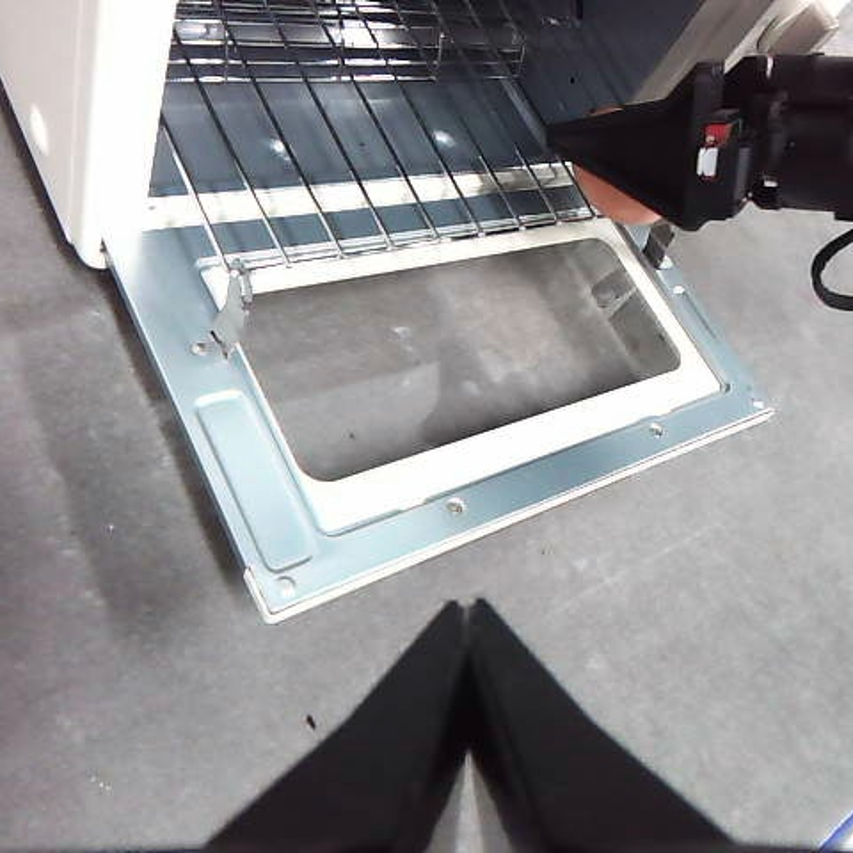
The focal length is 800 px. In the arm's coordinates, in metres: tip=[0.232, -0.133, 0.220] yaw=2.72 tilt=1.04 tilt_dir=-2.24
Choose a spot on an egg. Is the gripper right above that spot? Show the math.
Egg: pixel (608, 191)
Spot straight below the gripper: (253, 845)
Offset right in the image ~ 0.114 m
Offset up in the image ~ 0.278 m
Image right, in the arm's axes = (cos(yaw), sin(yaw)) = (cos(2.72), sin(2.72)) = (-0.912, 0.409)
Image up, in the arm's axes = (-sin(yaw), cos(yaw)) = (-0.409, -0.912)
Move = offset right * image right + offset up * image up = 0.114 * (-0.912, 0.409) + 0.278 * (-0.409, -0.912) = (-0.218, -0.207) m
Goal = tip + move = (0.232, -0.133) + (-0.218, -0.207) = (0.014, -0.340) m
Length of the move = sqrt((-0.218)**2 + (-0.207)**2) = 0.301 m
Lined up (within 0.02 m)? 0.301 >= 0.02, so no
